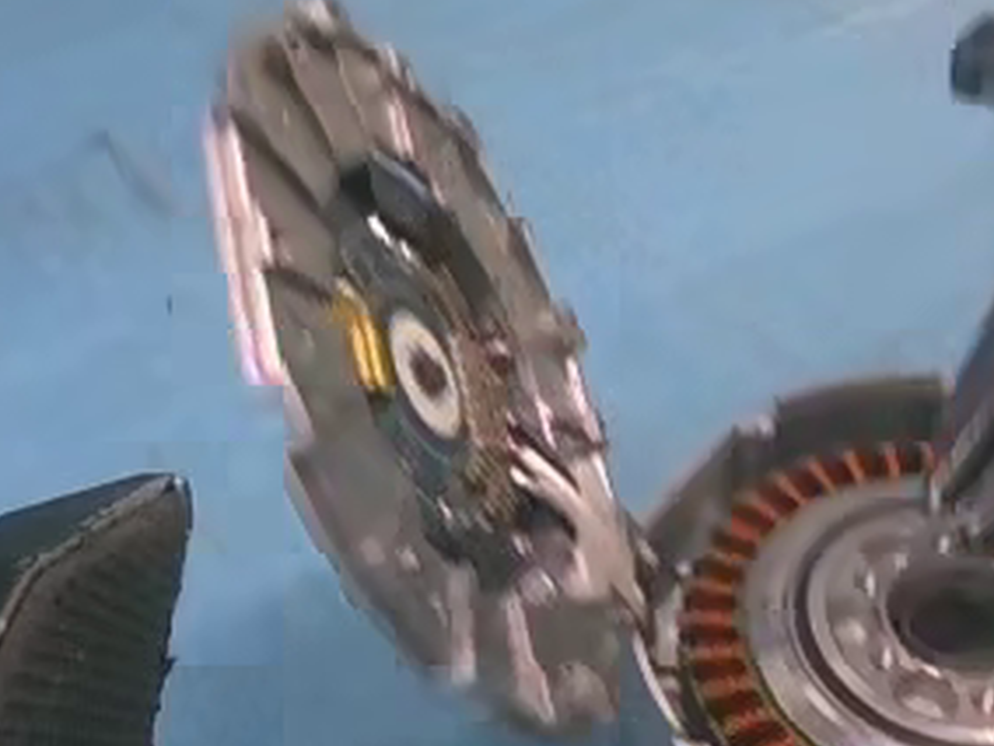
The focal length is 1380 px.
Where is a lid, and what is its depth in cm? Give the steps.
Position in the image: (411, 334)
Endpoints: (287, 11), (554, 730)
Size in the image = √((554 - 287)² + (730 - 11)²) = 767 px
True size ≈ 9.4 cm
Distance = focal length × true size / size in the image = 1380 × 9.4 / 767 = 16.9 cm
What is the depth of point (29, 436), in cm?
28.3
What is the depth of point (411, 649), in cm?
13.3
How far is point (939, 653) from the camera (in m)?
0.191
